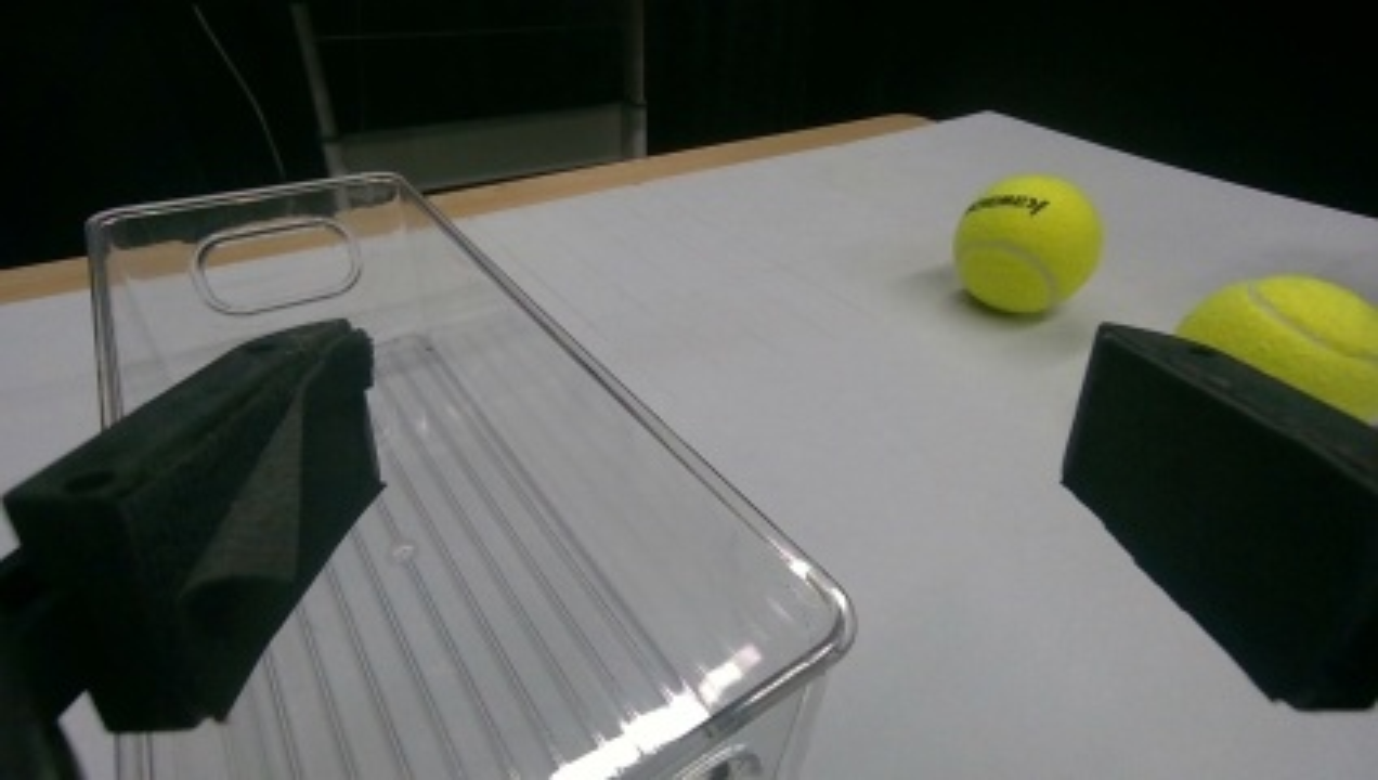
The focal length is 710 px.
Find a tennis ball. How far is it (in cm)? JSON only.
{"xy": [1025, 242], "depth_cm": 31.5}
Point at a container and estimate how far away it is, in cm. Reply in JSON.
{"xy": [567, 622], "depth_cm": 19.0}
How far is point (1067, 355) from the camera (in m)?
0.321
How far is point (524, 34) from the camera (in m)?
1.561
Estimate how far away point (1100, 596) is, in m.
0.207
